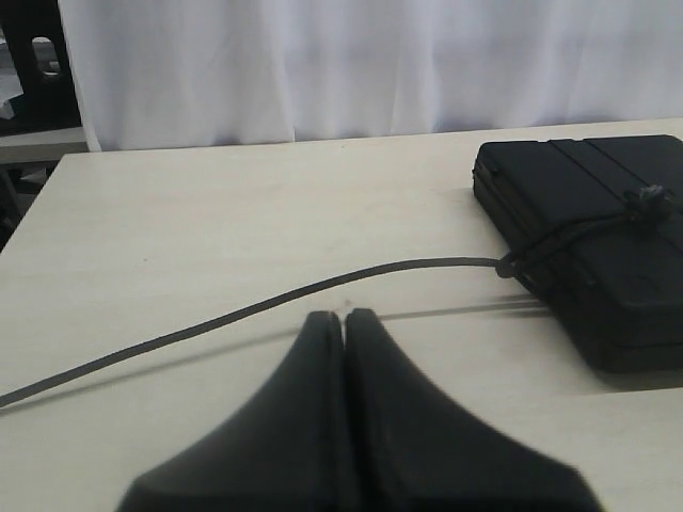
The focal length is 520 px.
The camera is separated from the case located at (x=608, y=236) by 37.8 cm.
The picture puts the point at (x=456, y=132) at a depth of 72.0 cm.
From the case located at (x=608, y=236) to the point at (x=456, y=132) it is 37.0 cm.
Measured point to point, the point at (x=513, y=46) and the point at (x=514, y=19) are 3.2 cm apart.
